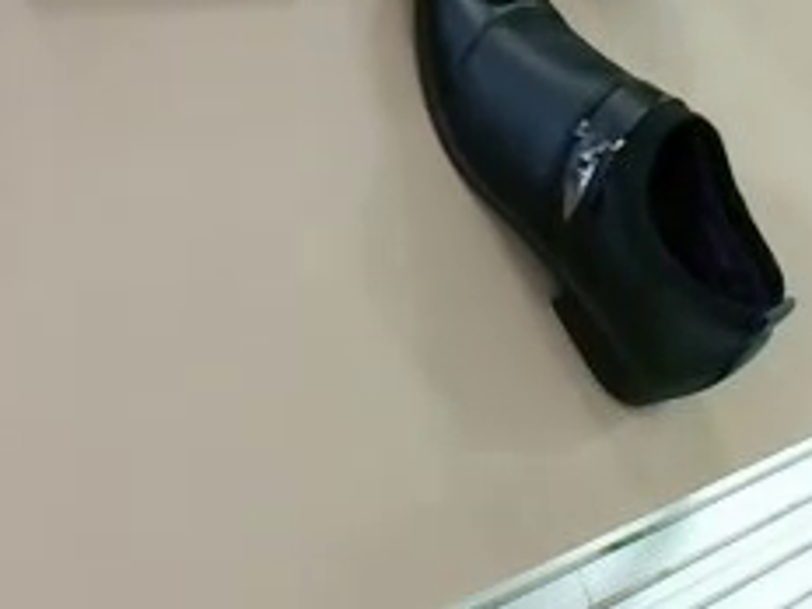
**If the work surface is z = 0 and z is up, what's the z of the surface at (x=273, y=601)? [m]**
Approximately 0.000 m.

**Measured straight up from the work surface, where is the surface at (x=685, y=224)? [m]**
Approximately 0.071 m.

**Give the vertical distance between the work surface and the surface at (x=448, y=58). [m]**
Approximately 0.020 m.

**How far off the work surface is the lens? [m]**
Approximately 0.477 m.

